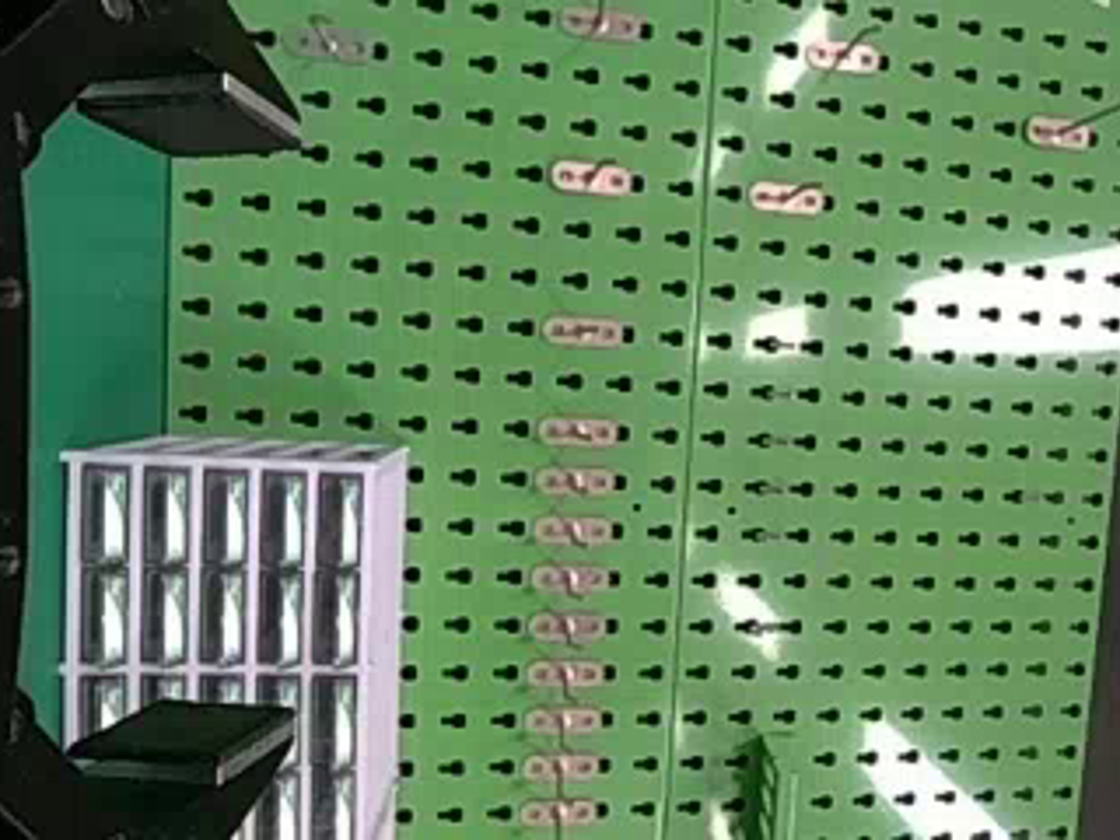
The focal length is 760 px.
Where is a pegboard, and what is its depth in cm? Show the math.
Location: (848, 393)
Edge pixels: (173, 420), (1114, 420)
Size in pixels = 1114 - 173 = 941 px
Actual size: about 98.2 cm
Depth = focal length * actual size / size in pixels = 760 * 98.2 / 941 = 79.3 cm
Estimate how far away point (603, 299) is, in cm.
75.0
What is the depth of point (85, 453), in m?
0.552
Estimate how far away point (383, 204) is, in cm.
71.0
